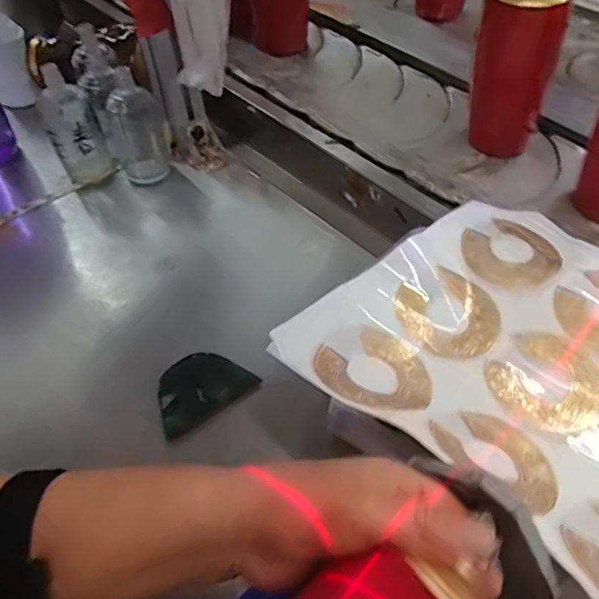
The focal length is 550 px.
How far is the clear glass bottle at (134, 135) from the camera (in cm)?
60.7
